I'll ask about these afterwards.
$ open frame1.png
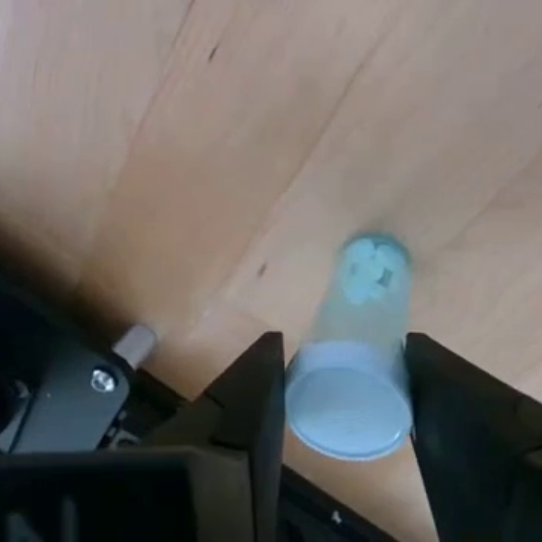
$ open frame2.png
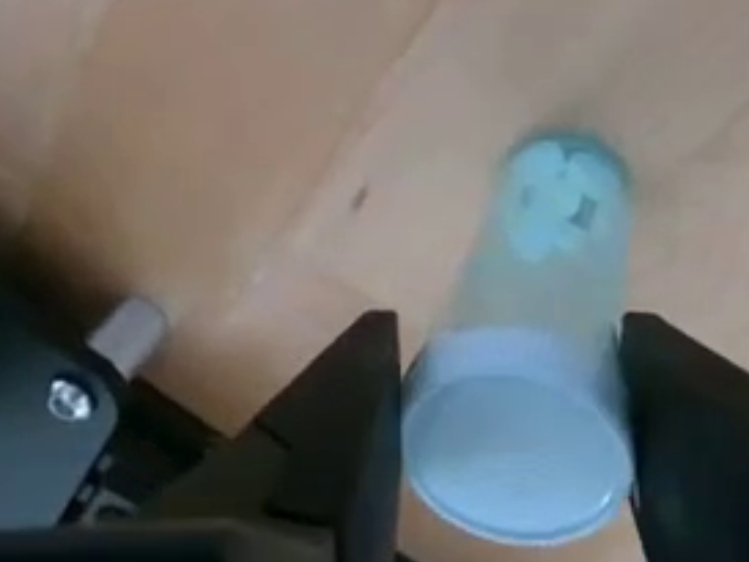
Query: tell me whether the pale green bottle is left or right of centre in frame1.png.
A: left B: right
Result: B
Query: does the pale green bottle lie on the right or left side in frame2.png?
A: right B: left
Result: A
